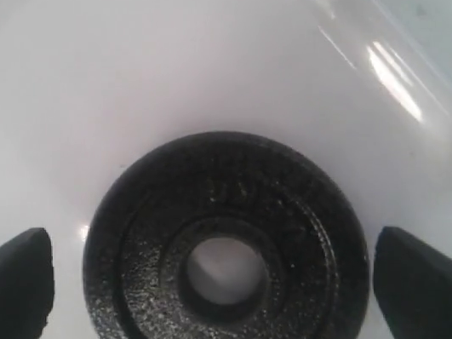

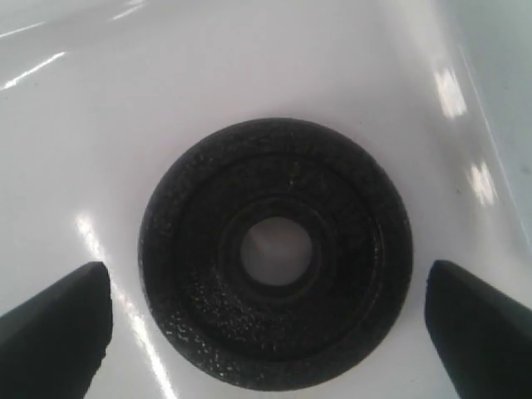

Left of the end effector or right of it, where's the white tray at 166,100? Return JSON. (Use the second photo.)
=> {"result": "left"}
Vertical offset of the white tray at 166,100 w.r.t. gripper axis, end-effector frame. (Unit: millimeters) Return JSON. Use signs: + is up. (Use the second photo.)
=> {"up_mm": 45}
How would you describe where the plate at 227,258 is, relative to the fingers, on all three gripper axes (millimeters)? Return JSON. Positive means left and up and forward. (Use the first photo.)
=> {"left_mm": -5, "up_mm": -17, "forward_mm": 23}
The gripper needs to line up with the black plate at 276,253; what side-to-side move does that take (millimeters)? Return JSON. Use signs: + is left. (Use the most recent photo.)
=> {"left_mm": -3}
